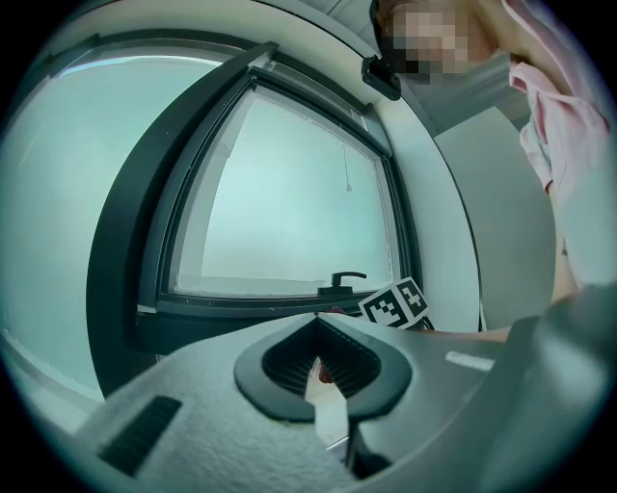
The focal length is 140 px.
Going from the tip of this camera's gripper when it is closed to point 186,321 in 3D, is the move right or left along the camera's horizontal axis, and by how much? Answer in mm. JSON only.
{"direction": "left", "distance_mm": 209}

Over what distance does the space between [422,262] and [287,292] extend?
0.638 metres

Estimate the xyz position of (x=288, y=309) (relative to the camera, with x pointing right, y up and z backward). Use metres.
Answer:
(-0.043, -0.124, -0.264)

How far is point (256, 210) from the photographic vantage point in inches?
14.01

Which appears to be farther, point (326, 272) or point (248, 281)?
point (326, 272)

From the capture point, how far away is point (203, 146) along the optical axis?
24.5cm

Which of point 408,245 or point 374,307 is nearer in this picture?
point 374,307

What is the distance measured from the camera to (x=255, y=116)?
1.341 ft

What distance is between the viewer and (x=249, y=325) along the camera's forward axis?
0.230 metres

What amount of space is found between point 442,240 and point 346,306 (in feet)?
1.864

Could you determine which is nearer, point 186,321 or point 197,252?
point 186,321

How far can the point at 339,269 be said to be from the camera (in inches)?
18.17

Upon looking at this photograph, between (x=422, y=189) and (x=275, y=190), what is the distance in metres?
0.733

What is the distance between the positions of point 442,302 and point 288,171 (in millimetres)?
816

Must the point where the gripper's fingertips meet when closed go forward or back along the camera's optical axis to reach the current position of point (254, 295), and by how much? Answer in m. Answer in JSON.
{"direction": "forward", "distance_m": 0.195}

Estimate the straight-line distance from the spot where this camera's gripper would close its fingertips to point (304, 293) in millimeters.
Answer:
276

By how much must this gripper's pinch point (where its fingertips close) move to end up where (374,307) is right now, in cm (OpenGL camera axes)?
(8.5, -3.9, -8.5)

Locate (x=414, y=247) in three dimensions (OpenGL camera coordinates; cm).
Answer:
(48.3, -1.5, -60.5)

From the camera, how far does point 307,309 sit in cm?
28.4

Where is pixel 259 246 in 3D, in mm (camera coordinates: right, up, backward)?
(-125, -5, -342)

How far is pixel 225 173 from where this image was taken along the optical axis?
0.325m

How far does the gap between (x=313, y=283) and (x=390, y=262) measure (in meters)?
0.452

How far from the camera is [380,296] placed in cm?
19.3

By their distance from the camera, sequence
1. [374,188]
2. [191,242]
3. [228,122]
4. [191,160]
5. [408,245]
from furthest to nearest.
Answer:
[374,188] → [408,245] → [228,122] → [191,242] → [191,160]

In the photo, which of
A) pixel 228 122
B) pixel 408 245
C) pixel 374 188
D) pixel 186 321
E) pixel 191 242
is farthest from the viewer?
pixel 374 188

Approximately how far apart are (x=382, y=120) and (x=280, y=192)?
3.659 feet

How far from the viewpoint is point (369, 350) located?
61 mm
